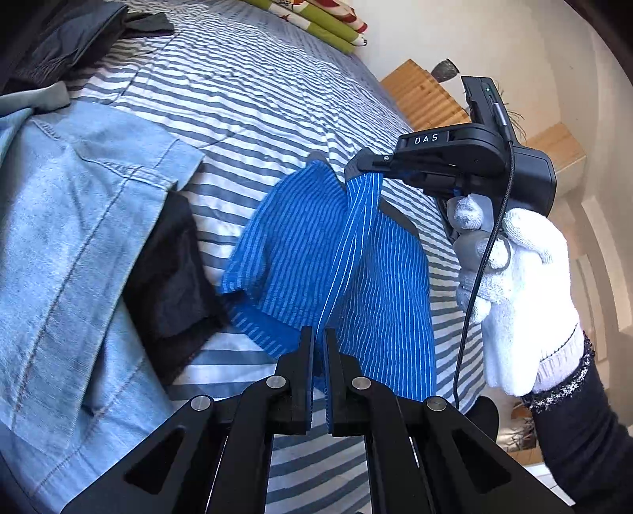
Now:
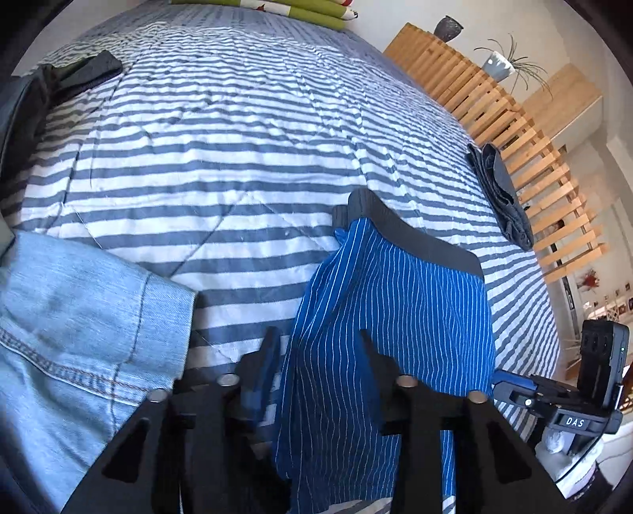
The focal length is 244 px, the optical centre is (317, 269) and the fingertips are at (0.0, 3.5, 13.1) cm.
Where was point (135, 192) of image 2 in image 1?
[174, 106]
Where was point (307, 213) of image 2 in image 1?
[282, 153]
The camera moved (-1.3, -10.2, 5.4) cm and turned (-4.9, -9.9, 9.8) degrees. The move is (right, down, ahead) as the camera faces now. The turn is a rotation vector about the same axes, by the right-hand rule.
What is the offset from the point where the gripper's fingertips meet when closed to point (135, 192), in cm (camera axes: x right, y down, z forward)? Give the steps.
In image 1: (174, 106)
Lens distortion: too large to triangulate
Depth ≈ 13.0 cm
Right of the camera ≈ -12.9 cm
Down from the camera ≈ -5.4 cm
From the fingertips = (right, down, depth) - fingertips = (-12.9, -5.4, 13.0) - (0.0, 3.5, 13.1) = (-12.9, -8.9, -0.1) cm
If I closed now, would that point be between the fingertips? no
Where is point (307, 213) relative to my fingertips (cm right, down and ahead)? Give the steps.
In image 1: (282, 153)
Lens distortion: too large to triangulate
Depth ≈ 18.8 cm
Right of the camera = (x - centre x) × depth / focal length = (307 - 317) × 18.8 / 244 = -0.8 cm
Down from the camera = (y - centre y) × depth / focal length = (213 - 269) × 18.8 / 244 = -4.3 cm
From the fingertips = (right, down, depth) - fingertips = (-0.8, -4.3, 18.8) - (0.0, 3.5, 13.1) = (-0.8, -7.8, 5.7) cm
If I closed now, would that point be between the fingertips? no
